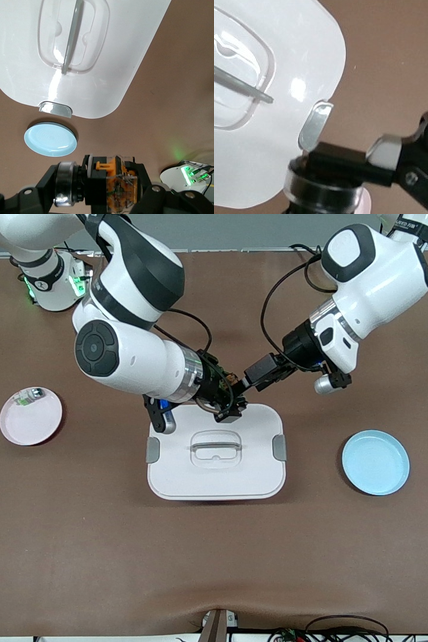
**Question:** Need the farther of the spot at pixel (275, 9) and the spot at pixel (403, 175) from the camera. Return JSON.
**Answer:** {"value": "spot at pixel (275, 9)"}

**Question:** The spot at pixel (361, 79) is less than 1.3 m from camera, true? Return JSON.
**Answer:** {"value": true}

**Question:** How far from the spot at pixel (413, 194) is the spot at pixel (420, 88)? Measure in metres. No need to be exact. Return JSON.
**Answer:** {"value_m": 0.75}

